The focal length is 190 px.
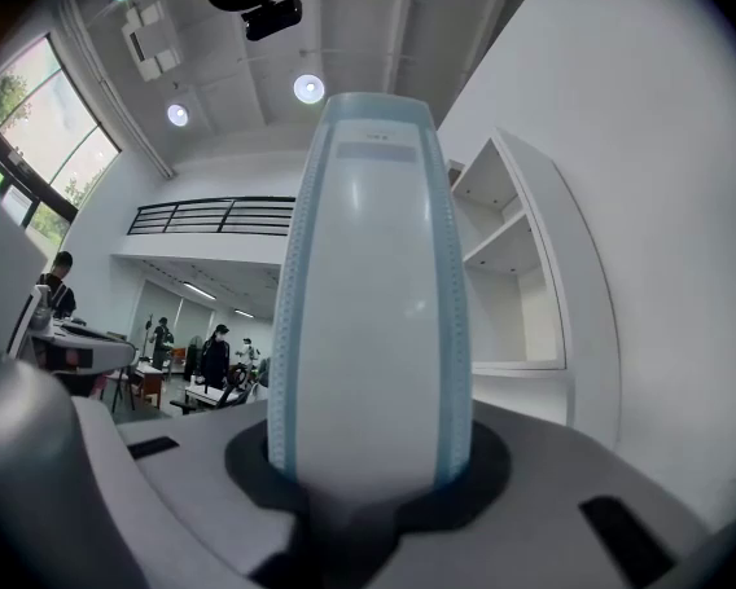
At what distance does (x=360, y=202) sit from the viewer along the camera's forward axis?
69 mm

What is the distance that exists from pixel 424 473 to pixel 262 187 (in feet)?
13.97

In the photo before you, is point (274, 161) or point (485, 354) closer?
point (485, 354)

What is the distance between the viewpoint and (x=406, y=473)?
0.160 feet

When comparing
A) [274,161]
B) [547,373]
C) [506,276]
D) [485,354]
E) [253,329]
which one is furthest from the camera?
[253,329]

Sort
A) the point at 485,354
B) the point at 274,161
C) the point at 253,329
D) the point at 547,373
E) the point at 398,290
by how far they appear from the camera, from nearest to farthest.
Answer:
the point at 398,290
the point at 547,373
the point at 485,354
the point at 274,161
the point at 253,329

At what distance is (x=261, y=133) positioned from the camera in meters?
3.33

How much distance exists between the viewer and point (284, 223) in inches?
113.91

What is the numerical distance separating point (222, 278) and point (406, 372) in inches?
192.44

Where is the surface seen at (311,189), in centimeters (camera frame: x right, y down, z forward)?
(-2.3, -4.2, 7.1)

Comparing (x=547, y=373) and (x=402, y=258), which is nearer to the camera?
(x=402, y=258)

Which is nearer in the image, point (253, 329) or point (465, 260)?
point (465, 260)

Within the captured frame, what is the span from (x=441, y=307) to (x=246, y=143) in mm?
5404

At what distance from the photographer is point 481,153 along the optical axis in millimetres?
458

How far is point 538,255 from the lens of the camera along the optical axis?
431 mm

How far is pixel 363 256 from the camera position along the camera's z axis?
6.4 cm

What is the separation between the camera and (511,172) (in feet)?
1.13

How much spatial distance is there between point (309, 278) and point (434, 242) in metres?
0.04

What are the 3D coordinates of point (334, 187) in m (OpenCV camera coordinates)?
(-0.013, -0.042, 0.071)

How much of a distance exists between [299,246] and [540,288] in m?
0.68

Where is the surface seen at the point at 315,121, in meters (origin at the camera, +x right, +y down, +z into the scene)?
(-1.185, -3.837, 3.409)

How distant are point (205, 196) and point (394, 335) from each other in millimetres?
4912

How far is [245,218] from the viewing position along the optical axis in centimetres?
287.4
